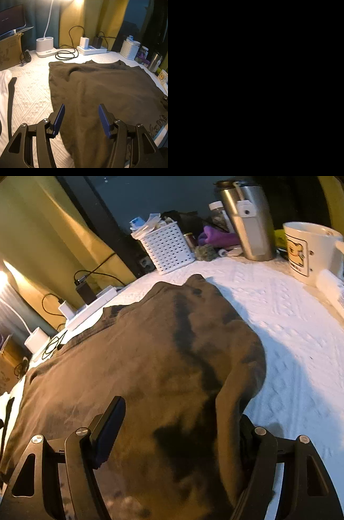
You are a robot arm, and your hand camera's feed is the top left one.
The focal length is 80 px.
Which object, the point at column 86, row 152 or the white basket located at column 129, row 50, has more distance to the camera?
the white basket located at column 129, row 50
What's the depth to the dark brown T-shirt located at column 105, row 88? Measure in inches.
9.2 inches
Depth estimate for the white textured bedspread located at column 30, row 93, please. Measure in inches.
6.9 inches
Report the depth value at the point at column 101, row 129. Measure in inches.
5.0 inches
